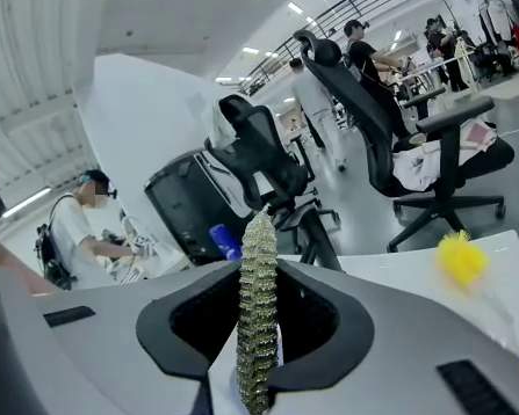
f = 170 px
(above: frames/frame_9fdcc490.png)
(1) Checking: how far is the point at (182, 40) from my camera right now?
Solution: Close to 364.6 cm.
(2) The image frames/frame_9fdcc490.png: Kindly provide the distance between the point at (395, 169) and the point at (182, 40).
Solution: I'd say 649.4 cm.
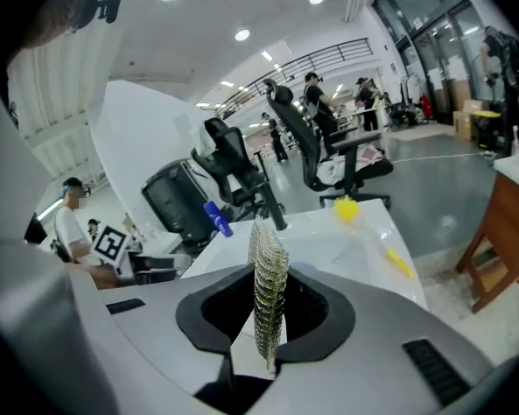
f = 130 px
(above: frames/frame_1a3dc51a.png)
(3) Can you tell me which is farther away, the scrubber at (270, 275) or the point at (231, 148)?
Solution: The point at (231, 148) lies farther out.
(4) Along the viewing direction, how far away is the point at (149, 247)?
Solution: Around 91.6 cm.
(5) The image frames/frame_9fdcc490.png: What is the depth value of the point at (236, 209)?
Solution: I'd estimate 166.3 cm.
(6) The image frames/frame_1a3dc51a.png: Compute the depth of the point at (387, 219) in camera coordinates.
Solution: The camera is 27.0 cm from the point at (387, 219).
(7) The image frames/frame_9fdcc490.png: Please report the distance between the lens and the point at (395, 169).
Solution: Estimated at 51.4 cm.
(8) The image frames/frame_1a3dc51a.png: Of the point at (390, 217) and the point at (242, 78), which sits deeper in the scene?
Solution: The point at (242, 78) is the farther one.
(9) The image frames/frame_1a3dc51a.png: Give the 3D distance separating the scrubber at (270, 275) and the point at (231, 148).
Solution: Approximately 119.1 cm.
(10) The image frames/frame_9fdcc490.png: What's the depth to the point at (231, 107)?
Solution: 94.8 cm from the camera.
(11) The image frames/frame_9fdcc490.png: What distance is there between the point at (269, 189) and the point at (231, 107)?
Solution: The distance is about 58.5 cm.
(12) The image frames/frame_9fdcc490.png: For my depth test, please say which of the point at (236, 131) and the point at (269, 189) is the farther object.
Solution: The point at (269, 189) is the farther one.
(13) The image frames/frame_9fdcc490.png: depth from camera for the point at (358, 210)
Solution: Depth: 131.3 cm.
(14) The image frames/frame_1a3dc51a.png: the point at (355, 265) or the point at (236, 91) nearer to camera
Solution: The point at (355, 265), it seems.
